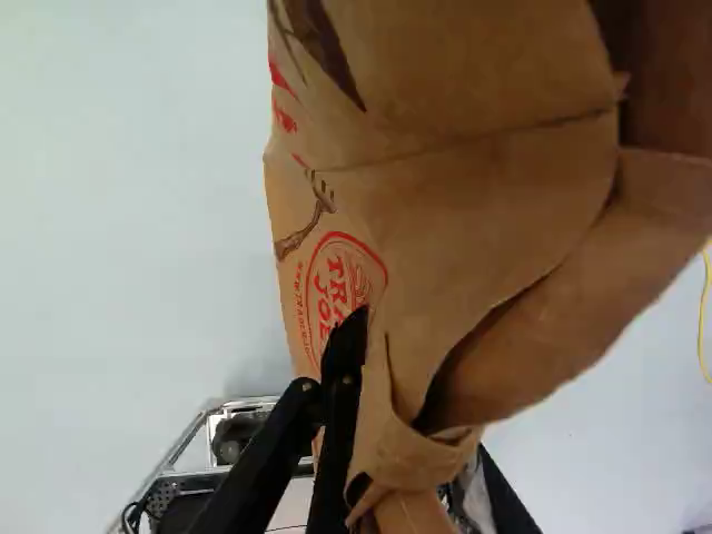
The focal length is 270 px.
camera-to-point x=592, y=427 distance (centimeters) = 93.9
measured distance point x=70, y=310 to point x=97, y=416 (centimeters) = 30.4
estimated 3D distance, point x=644, y=483 to point x=591, y=491 (centimeters) = 26.6
camera depth of point x=644, y=483 (centimeters) = 99.1
point x=112, y=397–point x=605, y=478 distance (centimeters) = 168.9
depth at point x=112, y=397 (centimeters) = 72.7
farther from camera (point x=591, y=491 vs point x=97, y=416) = point x=591, y=491
